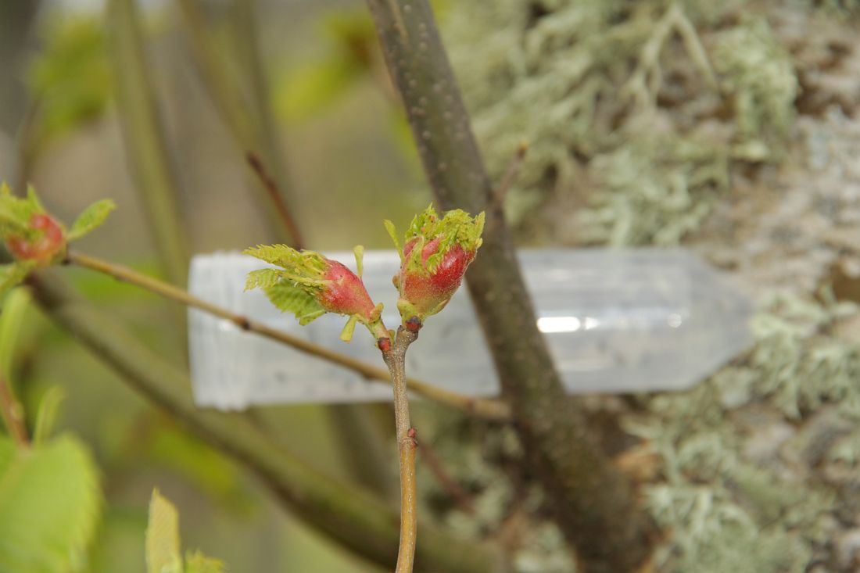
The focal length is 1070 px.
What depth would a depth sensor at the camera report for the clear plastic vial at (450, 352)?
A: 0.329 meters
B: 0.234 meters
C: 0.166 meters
B: 0.234 meters
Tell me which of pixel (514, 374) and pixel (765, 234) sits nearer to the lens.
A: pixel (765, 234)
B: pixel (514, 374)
B: pixel (514, 374)
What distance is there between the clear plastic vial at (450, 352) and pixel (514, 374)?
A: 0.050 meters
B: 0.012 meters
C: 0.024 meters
A: 0.050 meters
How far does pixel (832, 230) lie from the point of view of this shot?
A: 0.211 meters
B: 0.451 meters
A: 0.211 meters
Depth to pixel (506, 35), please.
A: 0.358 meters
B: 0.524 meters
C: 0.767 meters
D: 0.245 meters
D: 0.245 meters
